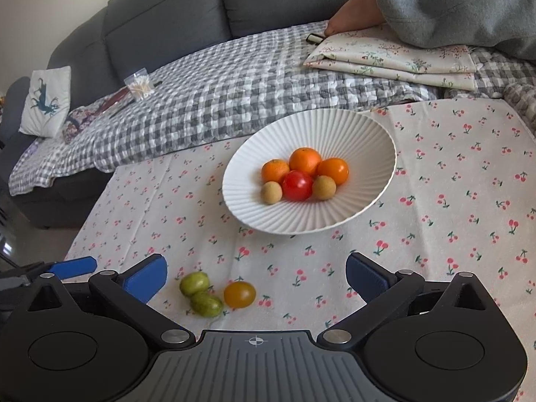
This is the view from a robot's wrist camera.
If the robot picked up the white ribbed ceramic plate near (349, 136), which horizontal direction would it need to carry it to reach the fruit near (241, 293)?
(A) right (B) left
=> B
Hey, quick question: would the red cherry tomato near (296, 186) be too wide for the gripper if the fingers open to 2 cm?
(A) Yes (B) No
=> A
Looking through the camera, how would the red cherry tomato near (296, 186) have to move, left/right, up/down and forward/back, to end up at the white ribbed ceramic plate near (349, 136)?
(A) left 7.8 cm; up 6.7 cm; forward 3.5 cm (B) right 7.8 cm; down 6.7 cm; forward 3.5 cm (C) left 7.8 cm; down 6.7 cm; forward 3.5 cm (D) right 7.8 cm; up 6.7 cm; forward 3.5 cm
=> D
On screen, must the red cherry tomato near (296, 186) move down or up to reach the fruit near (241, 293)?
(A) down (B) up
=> A
